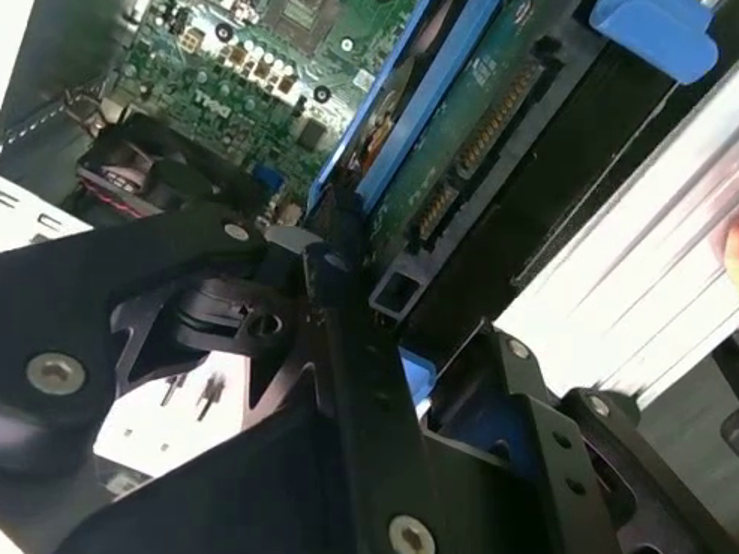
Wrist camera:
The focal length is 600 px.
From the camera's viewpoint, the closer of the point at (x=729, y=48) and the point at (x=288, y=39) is the point at (x=729, y=48).
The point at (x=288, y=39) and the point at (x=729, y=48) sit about 25.3 cm from each other.
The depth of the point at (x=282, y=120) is 41.5 cm.
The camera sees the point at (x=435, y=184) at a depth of 11.4 cm.
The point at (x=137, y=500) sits 6.1 cm from the camera.
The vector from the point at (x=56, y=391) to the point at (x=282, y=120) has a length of 37.2 cm.
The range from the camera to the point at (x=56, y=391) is 6.4 cm.
